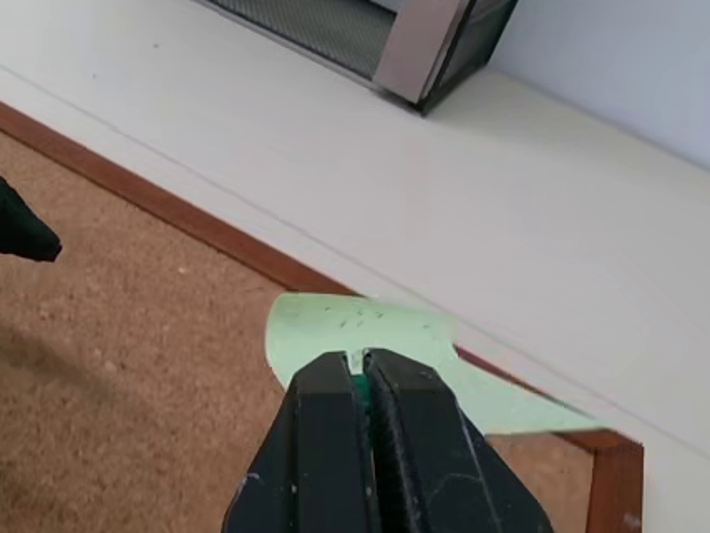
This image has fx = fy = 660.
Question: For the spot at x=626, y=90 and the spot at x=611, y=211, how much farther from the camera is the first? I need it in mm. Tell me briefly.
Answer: Close to 141 mm.

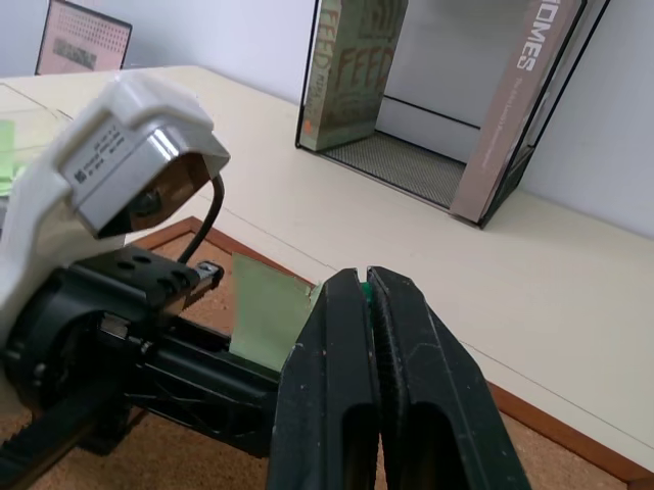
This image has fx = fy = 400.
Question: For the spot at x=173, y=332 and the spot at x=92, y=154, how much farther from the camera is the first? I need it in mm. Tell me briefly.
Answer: Close to 28 mm.

